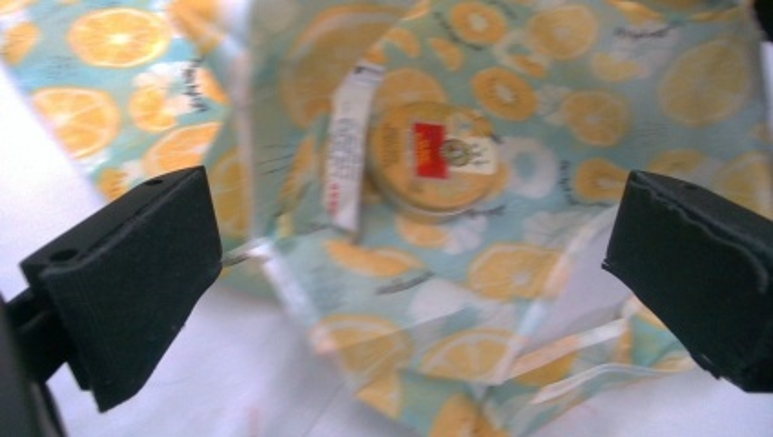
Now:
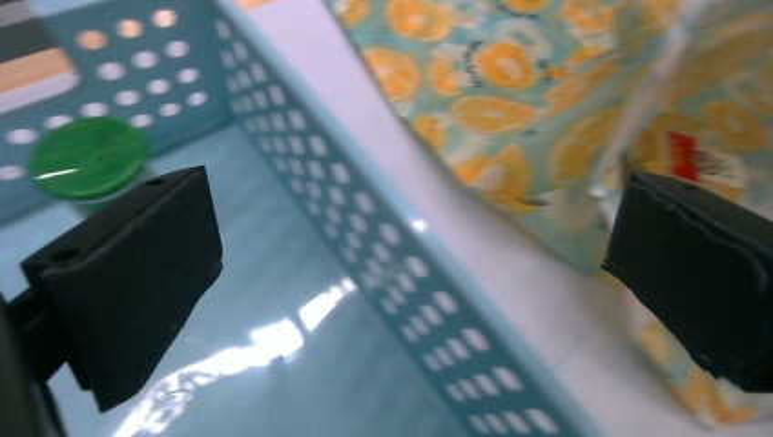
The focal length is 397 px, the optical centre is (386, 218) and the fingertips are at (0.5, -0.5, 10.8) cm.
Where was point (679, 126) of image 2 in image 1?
[426, 115]
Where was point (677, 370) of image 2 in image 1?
[417, 420]
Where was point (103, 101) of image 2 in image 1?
out of view
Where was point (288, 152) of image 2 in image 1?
out of view
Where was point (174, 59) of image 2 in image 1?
out of view
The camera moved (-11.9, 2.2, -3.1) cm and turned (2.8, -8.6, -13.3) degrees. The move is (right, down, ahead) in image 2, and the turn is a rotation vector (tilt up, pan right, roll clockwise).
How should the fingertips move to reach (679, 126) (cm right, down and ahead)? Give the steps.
Match in image 1: (426, 115)
Lens distortion: small
With the camera's turn undone = (426, 115) rotated by (-2.8, 8.6, 13.3) degrees = (507, 152)
Parallax in x = 507 − 679 = -172 px
Pixels from centre = 507 − 386 = 121 px
Depth = (focal length × move right − pixels from centre × move ahead) / parallax = (397 × (-11.9) − 121 × (-3.1)) / (-172) = (-4724.3 − (-375.1)) / (-172) = -4349.2 / (-172) = 25.3 cm
Right of the camera ≈ 18.9 cm
Down from the camera ≈ -5.9 cm
From the fingertips = (right, down, depth) − fingertips = (18.9, -5.9, 25.3) − (0.5, -0.5, 10.8) = (18.4, -5.4, 14.5) cm
If I closed now, would that point be between the fingertips? no
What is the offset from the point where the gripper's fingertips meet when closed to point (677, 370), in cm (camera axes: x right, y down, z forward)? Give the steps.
Match in image 1: (417, 420)
Lens distortion: small
With the camera's turn undone = (417, 420) rotated by (-2.8, 8.6, 13.3) degrees = (427, 457)
Parallax in x = 427 − 677 = -250 px
Pixels from centre = 427 − 386 = 41 px
Depth = (focal length × move right − pixels from centre × move ahead) / parallax = (397 × (-11.9) − 41 × (-3.1)) / (-250) = (-4724.3 − (-127.1)) / (-250) = -4597.2 / (-250) = 18.4 cm
Right of the camera = (x − centre x) × depth / focal length = (677 − 386) × 18.4 / 397 = 13.5 cm
Down from the camera = (y − centre y) × depth / focal length = (370 − 218) × 18.4 / 397 = 7.0 cm
From the fingertips = (right, down, depth) − fingertips = (13.5, 7.0, 18.4) − (0.5, -0.5, 10.8) = (13.0, 7.5, 7.6) cm
If I closed now, would that point be between the fingertips? no
